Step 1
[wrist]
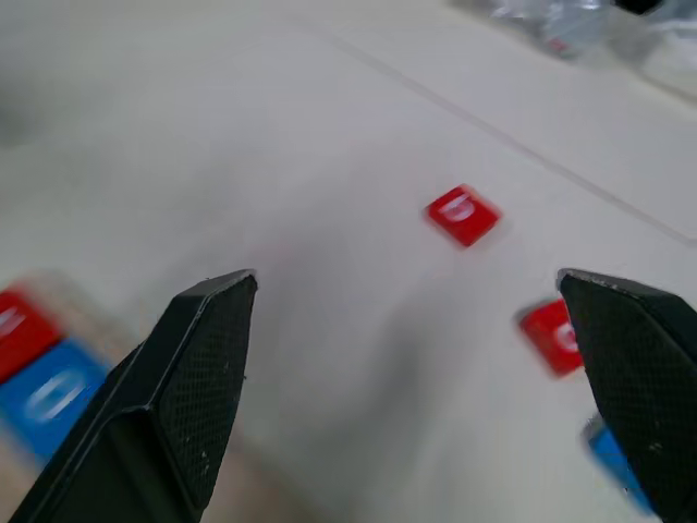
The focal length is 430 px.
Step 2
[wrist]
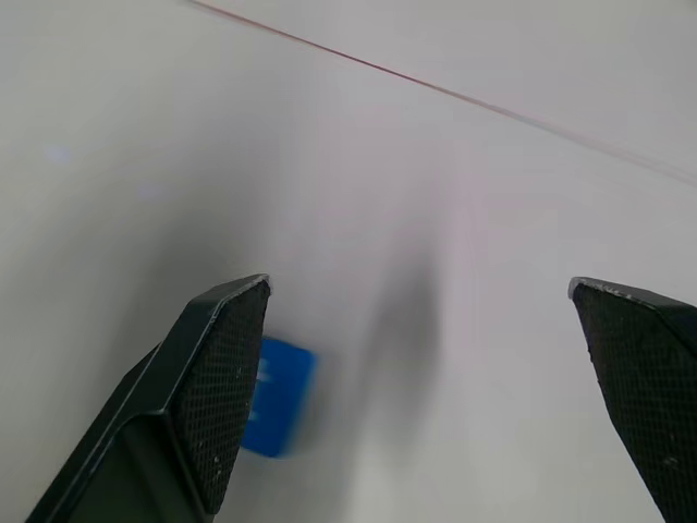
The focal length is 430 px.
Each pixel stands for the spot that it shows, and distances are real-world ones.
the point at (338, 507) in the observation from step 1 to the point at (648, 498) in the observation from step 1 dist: 4 inches
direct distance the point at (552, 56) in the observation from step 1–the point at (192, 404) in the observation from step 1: 18 inches
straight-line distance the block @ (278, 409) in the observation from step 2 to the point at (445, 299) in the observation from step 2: 3 inches
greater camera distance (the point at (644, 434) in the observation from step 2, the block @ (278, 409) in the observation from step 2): the block @ (278, 409) in the observation from step 2
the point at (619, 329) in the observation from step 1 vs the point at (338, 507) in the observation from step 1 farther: the point at (338, 507) in the observation from step 1
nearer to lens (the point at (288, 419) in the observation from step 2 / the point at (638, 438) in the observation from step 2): the point at (638, 438) in the observation from step 2
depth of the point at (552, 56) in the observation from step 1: 16 inches
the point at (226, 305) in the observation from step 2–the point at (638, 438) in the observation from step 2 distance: 3 inches
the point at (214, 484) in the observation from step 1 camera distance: 3 inches
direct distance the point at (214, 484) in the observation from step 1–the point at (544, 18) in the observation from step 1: 19 inches
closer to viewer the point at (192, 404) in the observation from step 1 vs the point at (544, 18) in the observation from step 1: the point at (192, 404) in the observation from step 1
